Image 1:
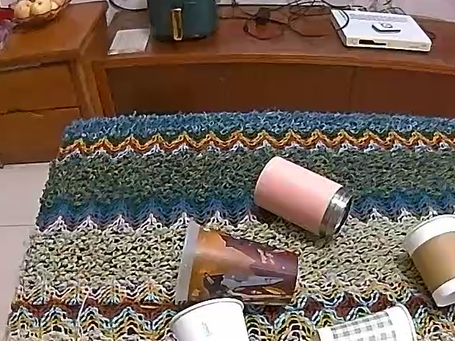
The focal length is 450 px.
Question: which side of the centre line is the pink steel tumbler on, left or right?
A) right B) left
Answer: A)

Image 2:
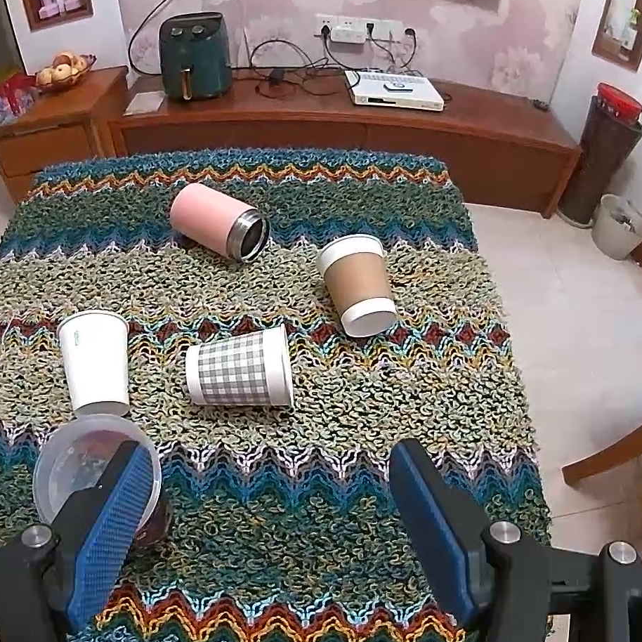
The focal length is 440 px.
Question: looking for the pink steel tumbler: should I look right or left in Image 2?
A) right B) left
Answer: B)

